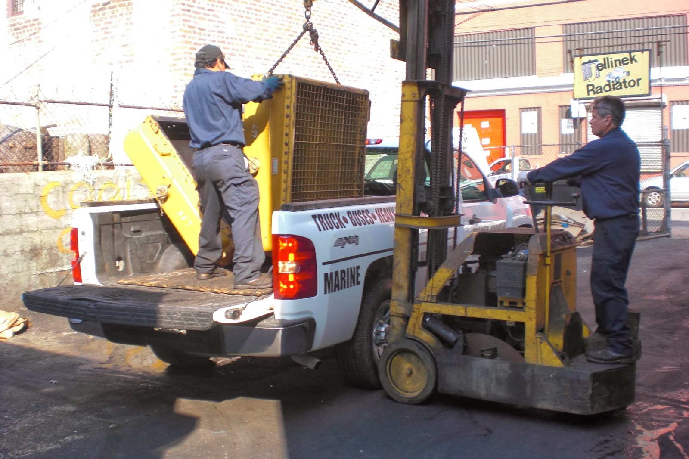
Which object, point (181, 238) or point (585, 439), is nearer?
point (585, 439)

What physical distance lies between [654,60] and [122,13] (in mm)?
23447

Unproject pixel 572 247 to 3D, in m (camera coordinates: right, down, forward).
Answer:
(1.69, 0.13, 5.22)

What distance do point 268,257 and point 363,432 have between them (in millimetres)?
1722

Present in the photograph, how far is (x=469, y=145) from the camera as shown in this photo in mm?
11156

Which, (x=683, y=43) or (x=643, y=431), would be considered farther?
(x=683, y=43)

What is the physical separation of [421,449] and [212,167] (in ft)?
7.78

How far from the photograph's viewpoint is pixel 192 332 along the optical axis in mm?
4477

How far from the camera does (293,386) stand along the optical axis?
219 inches

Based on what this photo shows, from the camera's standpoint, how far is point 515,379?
4.56 metres

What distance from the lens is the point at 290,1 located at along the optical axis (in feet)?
50.6

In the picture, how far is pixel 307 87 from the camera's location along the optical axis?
5.20m

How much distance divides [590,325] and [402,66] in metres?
12.6

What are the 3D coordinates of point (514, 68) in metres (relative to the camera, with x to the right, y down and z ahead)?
(7.32, -6.95, 30.44)

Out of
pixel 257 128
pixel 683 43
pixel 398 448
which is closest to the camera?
pixel 398 448

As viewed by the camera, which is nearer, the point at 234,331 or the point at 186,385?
the point at 234,331

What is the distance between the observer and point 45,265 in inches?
330

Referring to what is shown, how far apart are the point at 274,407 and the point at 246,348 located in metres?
0.88

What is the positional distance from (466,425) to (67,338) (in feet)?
15.1

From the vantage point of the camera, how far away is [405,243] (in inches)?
205

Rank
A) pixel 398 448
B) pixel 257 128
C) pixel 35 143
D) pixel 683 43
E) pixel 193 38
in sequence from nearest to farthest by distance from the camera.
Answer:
pixel 398 448
pixel 257 128
pixel 35 143
pixel 193 38
pixel 683 43

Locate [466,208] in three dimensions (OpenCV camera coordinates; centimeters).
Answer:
(118, -21, 687)

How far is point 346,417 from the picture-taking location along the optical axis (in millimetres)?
4781
